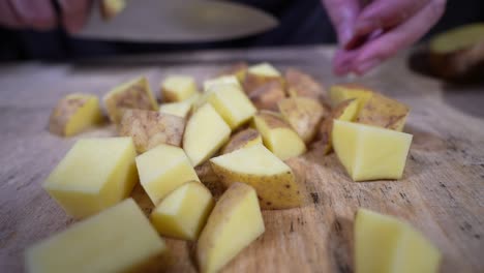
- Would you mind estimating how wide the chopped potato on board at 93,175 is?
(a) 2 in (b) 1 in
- (b) 1 in
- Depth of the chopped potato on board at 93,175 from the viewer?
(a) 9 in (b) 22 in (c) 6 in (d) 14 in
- (c) 6 in
